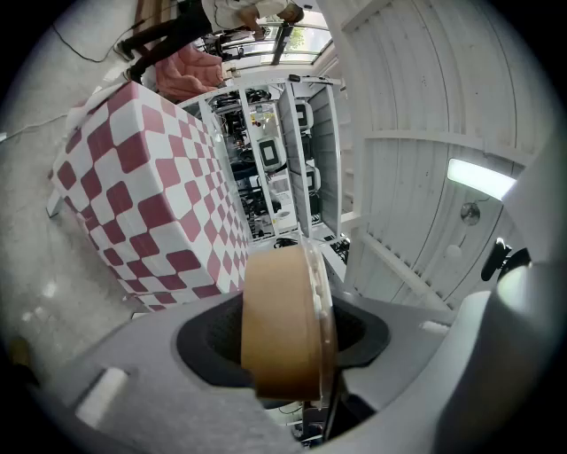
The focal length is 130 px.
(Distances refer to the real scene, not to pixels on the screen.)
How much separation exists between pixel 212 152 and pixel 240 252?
2.049 feet

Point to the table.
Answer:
(151, 195)

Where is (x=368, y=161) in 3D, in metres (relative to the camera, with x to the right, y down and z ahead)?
(1.696, -1.296, 2.275)

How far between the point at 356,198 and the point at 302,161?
1899 mm

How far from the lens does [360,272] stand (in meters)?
3.77

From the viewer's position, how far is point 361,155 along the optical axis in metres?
2.19

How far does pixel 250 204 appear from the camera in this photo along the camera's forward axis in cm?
487.1

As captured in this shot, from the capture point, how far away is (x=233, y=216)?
84.9cm

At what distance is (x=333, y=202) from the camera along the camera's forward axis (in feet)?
6.51

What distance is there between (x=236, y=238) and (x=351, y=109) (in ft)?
9.55

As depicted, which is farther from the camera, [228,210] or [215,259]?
[228,210]

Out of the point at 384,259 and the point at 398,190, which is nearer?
the point at 398,190

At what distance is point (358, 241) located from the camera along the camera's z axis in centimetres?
329.1

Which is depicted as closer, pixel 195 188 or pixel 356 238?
pixel 195 188

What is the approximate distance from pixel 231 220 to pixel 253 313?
76.0 centimetres

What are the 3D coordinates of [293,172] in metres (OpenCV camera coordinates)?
(0.148, -0.793, 1.886)

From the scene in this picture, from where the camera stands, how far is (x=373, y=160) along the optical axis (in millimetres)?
2239

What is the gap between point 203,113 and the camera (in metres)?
0.95
